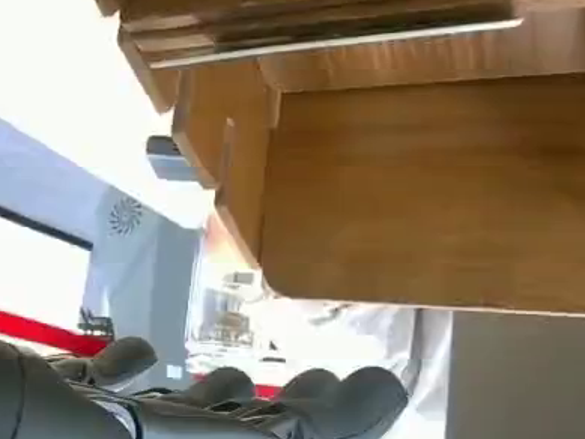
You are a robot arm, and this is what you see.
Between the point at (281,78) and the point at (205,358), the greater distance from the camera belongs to the point at (205,358).
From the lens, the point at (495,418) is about 293 millimeters away.
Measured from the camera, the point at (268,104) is 192 millimeters away.
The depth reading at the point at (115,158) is 489 millimeters.
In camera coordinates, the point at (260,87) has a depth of 186 millimeters.
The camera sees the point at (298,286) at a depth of 177 millimeters.
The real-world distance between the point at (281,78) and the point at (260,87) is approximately 7 millimeters.
